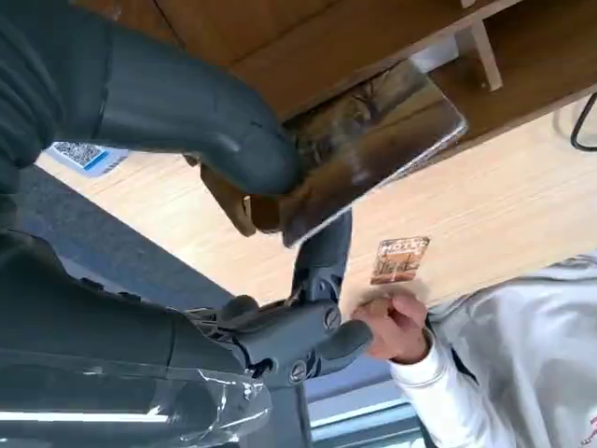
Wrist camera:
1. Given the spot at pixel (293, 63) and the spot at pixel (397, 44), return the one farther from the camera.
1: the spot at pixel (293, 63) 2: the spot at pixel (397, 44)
1
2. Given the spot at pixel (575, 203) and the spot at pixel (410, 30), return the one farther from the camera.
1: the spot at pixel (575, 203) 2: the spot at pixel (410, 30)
1
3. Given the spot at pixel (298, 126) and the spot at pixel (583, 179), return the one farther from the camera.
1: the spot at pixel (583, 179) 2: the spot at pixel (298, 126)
1
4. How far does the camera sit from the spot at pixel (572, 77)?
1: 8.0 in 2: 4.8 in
2
